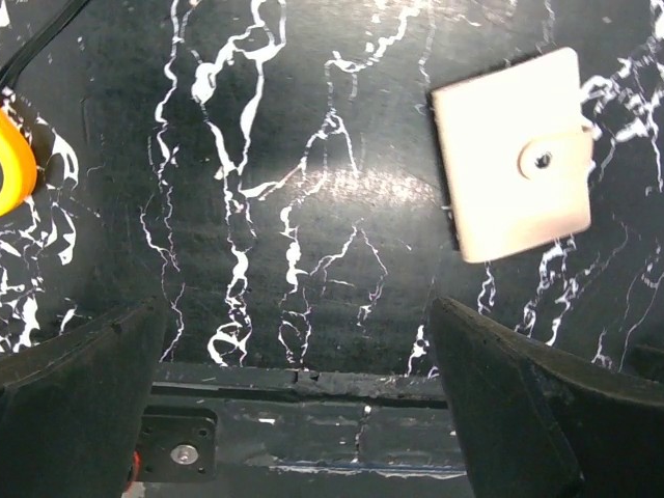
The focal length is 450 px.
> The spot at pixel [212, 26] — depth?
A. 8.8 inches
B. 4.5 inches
A. 8.8 inches
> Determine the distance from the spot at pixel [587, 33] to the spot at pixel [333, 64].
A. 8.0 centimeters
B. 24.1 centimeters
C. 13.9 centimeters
C. 13.9 centimeters
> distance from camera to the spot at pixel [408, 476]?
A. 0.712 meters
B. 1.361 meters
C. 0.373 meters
C. 0.373 meters
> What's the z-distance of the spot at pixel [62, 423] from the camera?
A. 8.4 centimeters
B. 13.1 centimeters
A. 8.4 centimeters
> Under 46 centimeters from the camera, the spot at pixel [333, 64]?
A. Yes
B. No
A. Yes
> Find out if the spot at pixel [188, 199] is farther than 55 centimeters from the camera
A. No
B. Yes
A. No
